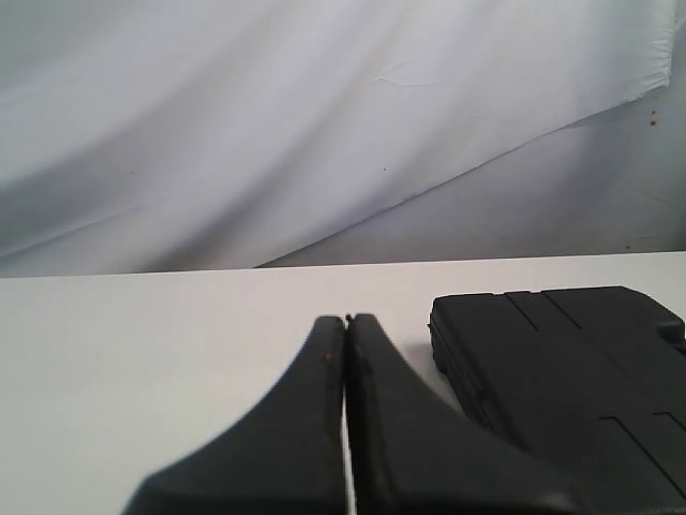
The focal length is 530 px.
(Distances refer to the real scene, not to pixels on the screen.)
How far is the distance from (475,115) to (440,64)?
0.343ft

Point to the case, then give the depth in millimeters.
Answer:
(579, 376), 386 millimeters

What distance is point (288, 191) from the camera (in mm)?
877

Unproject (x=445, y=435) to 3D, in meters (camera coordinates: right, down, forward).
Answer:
(0.014, 0.026, 0.069)

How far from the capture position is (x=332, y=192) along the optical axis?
89.0 cm

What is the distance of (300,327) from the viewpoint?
1.820 ft

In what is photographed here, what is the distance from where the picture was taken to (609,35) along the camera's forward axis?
86.3 cm

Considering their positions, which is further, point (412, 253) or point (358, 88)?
point (412, 253)

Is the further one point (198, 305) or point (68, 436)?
point (198, 305)

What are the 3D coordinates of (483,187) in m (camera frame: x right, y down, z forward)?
(0.252, -0.082, 0.933)

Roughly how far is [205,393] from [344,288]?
234 mm

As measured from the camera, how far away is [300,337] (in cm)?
53.7

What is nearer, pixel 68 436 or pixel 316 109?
pixel 68 436

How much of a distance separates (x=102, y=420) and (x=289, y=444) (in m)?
0.423

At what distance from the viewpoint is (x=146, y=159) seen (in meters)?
0.829

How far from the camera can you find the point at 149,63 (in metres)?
0.788

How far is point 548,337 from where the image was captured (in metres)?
0.434

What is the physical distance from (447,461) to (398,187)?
854mm
